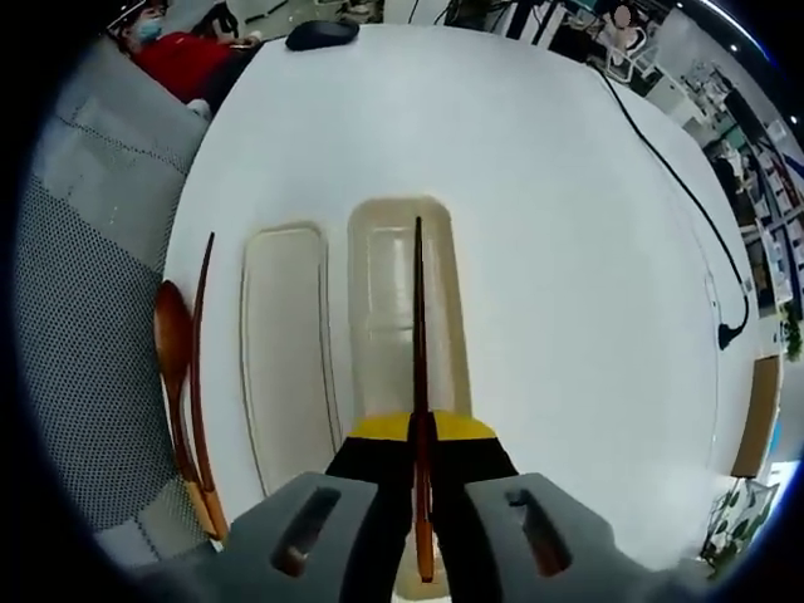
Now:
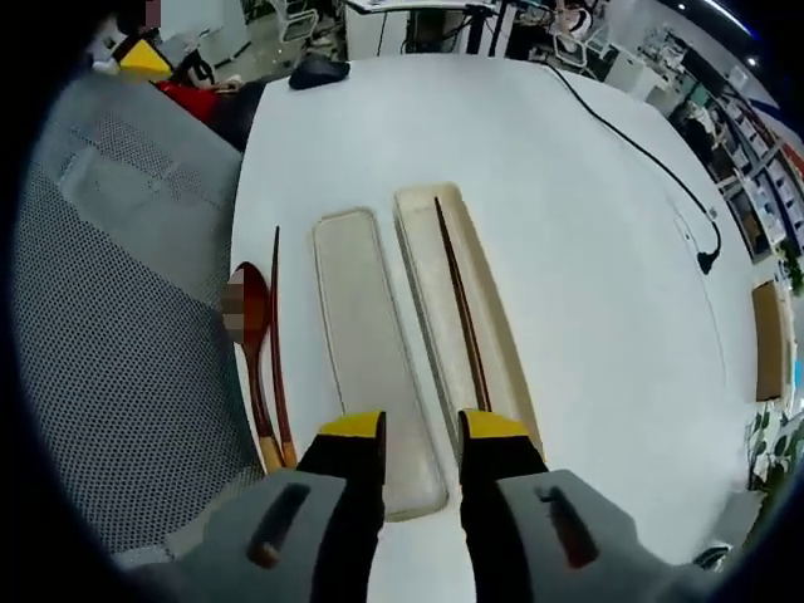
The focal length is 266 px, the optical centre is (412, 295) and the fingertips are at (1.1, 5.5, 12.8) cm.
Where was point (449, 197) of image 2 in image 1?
[431, 221]
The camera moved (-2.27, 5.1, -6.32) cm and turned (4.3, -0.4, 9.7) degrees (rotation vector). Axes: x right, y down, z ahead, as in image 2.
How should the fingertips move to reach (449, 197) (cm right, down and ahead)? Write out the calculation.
Match in image 1: (431, 221)
Lens distortion: too large to triangulate
Estimated depth ≈ 20.8 cm
Right of the camera ≈ 3.0 cm
Down from the camera ≈ -8.1 cm
Offset = (right, down, depth) - fingertips = (3.0, -8.1, 20.8) - (1.1, 5.5, 12.8) = (1.9, -13.6, 8.0) cm
Between the fingers? no
